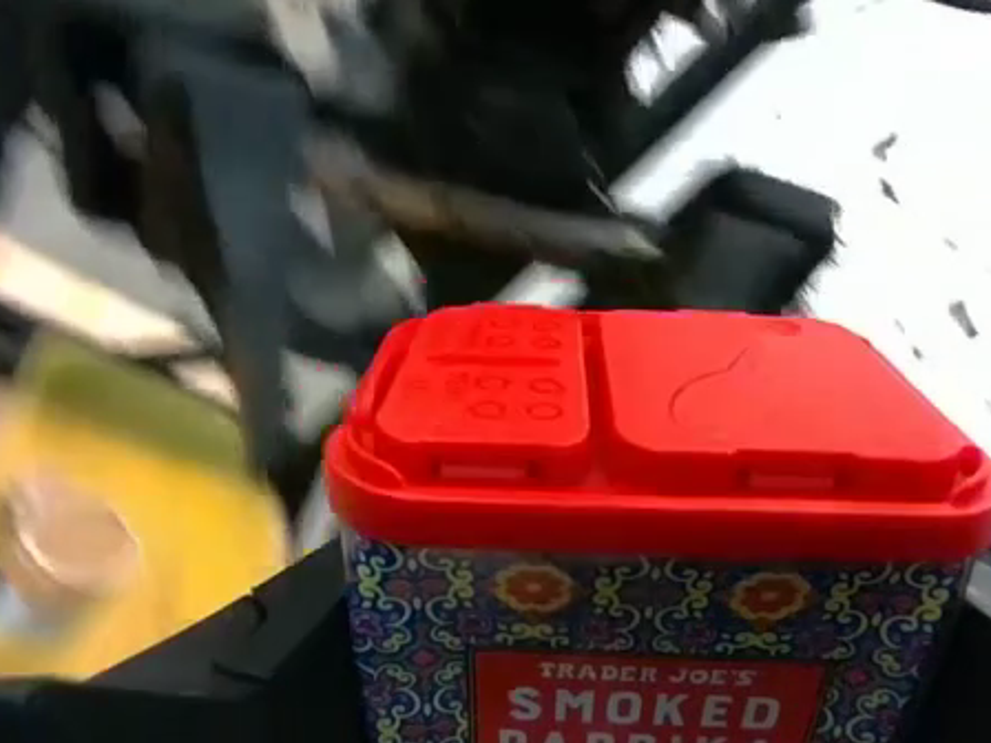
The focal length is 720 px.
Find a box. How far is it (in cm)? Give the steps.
Location: (666, 505)
Edges: (346, 549), (981, 549)
Span in pixels = 981 − 346 = 635 px
Actual span ≈ 5.8 cm
Depth = focal length × actual span / span in pixels = 720 × 5.8 / 635 = 6.6 cm
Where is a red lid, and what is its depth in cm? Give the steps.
Location: (691, 434)
Edges: (345, 420), (977, 447)
Span in pixels = √((977 − 345)² + (447 − 420)²) = 633 px
Actual span ≈ 5.9 cm
Depth = focal length × actual span / span in pixels = 720 × 5.9 / 633 = 6.7 cm
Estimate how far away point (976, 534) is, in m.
0.065
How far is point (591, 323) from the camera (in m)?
0.088
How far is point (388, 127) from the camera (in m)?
0.168
